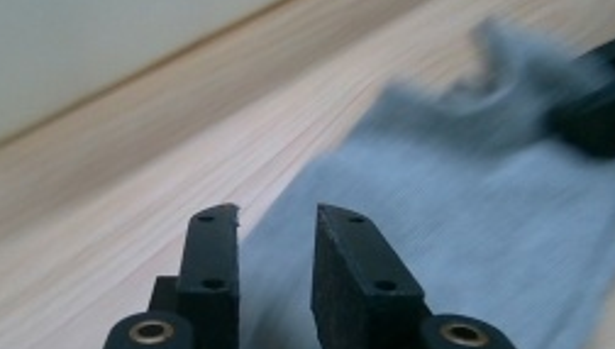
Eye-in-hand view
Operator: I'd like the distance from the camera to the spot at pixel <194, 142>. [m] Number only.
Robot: 0.186
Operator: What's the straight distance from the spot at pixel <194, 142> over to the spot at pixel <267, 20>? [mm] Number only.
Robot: 80
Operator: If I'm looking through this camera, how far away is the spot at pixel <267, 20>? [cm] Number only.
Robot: 23.9
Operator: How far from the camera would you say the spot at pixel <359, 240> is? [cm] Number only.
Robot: 9.3
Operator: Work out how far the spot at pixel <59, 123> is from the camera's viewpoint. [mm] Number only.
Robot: 186
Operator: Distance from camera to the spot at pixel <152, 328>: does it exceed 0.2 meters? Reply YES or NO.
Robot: NO.
